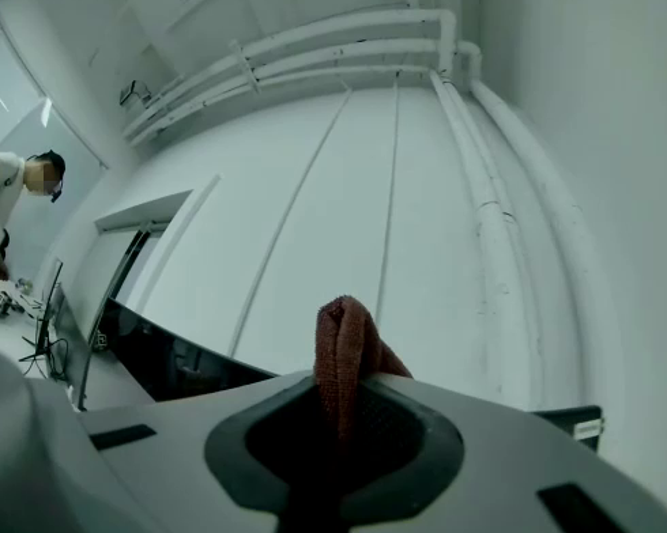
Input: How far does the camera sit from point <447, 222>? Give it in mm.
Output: 452 mm
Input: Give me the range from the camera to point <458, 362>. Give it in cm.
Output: 30.6 cm
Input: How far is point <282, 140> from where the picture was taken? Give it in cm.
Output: 90.1 cm
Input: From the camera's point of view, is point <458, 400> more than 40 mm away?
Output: yep
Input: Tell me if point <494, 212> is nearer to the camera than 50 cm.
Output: yep
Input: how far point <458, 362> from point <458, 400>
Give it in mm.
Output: 315 mm
